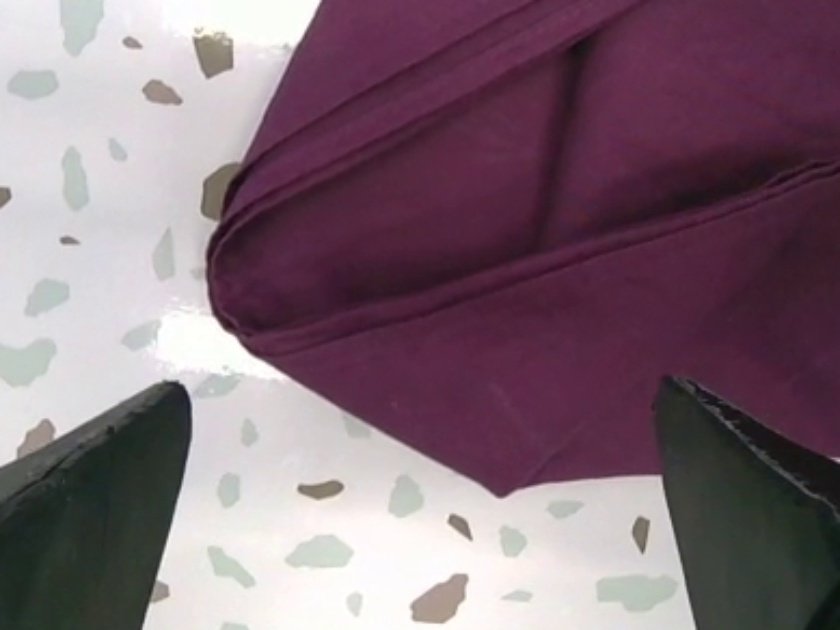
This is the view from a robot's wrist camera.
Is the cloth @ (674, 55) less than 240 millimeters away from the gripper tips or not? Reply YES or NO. YES.
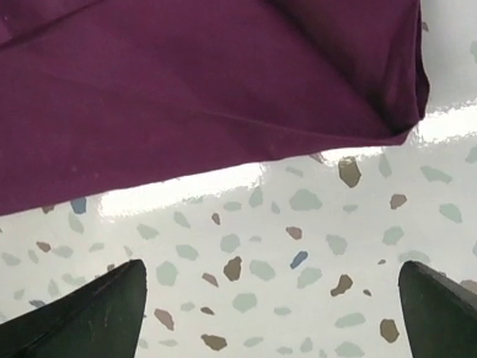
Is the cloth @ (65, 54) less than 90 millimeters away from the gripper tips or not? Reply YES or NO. NO.
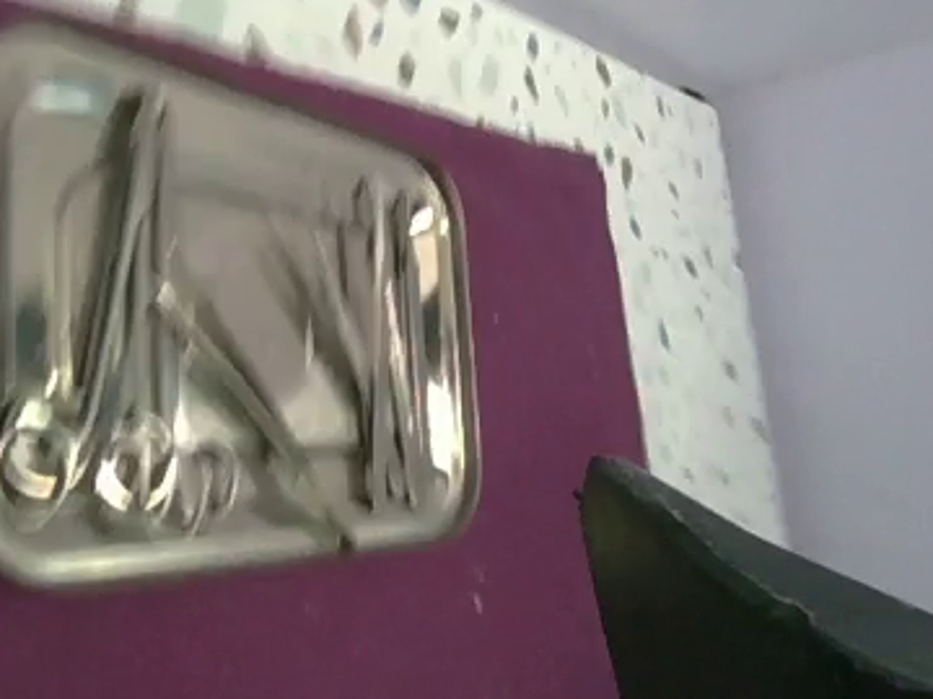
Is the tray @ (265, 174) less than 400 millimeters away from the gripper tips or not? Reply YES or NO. YES.
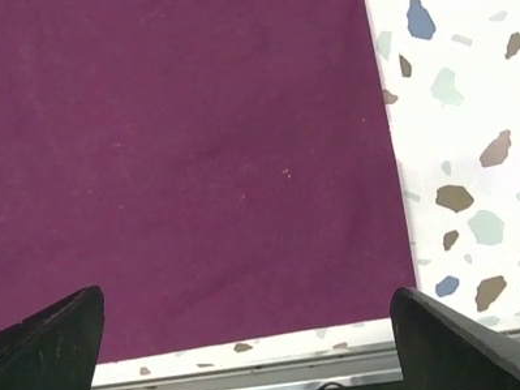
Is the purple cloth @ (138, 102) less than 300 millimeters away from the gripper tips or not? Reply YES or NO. YES.
